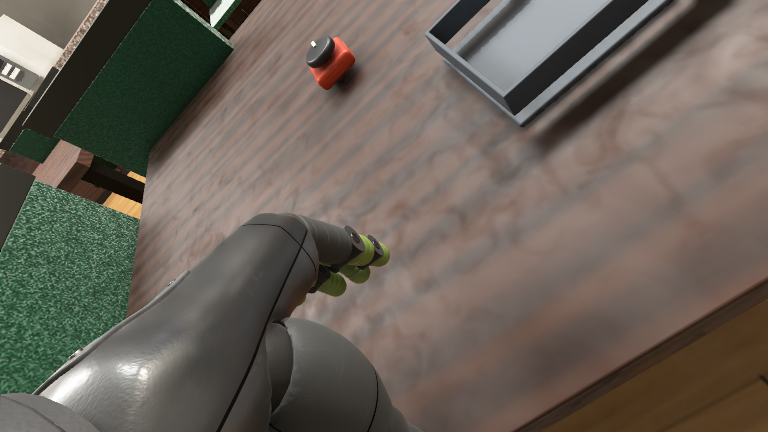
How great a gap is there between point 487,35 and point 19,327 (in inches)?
27.05

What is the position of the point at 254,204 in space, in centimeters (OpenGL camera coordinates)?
(-16.6, 1.5, -48.0)

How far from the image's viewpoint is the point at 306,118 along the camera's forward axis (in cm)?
49.0

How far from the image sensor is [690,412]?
0.696 meters

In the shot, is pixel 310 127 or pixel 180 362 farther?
pixel 310 127

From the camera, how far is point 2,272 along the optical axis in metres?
0.537

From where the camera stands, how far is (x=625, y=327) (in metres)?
0.192

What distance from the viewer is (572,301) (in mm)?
212

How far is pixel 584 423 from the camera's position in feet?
2.574

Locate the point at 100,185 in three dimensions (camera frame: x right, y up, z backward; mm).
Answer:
(-1265, 136, -1673)

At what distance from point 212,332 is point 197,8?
392.6 cm

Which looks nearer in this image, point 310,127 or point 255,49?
point 310,127

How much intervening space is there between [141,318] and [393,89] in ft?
1.180

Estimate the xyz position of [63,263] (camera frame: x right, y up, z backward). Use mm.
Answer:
(-523, -77, -611)

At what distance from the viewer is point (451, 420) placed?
8.86 inches

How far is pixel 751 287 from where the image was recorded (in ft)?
0.557

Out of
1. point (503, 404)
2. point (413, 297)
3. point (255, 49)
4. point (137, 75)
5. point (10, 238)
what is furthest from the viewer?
point (137, 75)

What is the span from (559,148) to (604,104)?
3.9 centimetres

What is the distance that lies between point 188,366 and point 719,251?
0.749ft

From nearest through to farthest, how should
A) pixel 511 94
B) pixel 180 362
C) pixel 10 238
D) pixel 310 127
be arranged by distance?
pixel 180 362 < pixel 511 94 < pixel 310 127 < pixel 10 238

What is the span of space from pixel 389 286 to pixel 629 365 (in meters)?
0.161

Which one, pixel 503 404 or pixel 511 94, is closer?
pixel 503 404

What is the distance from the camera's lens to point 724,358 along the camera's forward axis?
0.698 m
